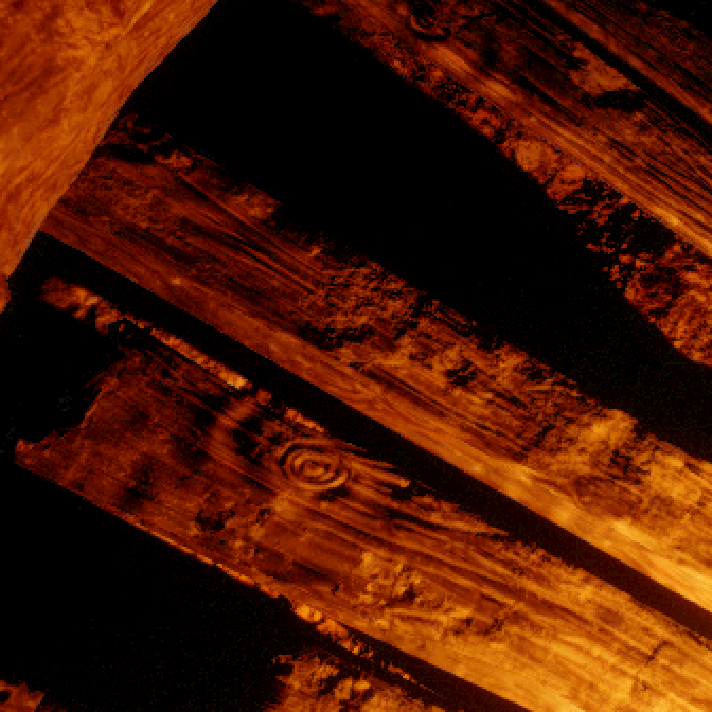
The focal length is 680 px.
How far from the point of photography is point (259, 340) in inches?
45.0

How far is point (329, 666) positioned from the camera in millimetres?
1009

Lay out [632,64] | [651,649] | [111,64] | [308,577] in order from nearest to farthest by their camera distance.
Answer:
[111,64], [308,577], [651,649], [632,64]

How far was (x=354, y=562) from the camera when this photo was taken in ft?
3.46

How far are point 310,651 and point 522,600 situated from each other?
356 mm

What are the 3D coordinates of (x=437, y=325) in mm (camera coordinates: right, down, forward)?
(148, -51, 1188)

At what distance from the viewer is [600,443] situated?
119cm

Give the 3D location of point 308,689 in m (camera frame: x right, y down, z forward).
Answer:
(-0.07, 0.50, 0.99)

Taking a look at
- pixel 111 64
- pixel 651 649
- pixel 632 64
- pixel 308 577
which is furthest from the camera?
pixel 632 64

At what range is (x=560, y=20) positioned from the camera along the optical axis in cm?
149

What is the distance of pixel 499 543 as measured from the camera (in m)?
1.11

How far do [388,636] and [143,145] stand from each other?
871mm

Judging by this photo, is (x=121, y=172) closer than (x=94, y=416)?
No

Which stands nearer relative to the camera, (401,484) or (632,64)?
(401,484)

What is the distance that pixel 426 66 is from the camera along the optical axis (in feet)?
5.58

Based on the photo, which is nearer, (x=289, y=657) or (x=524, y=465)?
(x=289, y=657)

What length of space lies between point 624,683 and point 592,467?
0.38 m

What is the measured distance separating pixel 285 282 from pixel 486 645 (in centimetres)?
68

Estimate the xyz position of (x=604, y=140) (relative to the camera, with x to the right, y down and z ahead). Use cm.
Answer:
(53, -45, 140)

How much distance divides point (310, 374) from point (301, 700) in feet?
1.65

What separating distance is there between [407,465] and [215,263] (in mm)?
589

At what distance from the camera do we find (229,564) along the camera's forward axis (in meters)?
1.03

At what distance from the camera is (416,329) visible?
3.86 ft
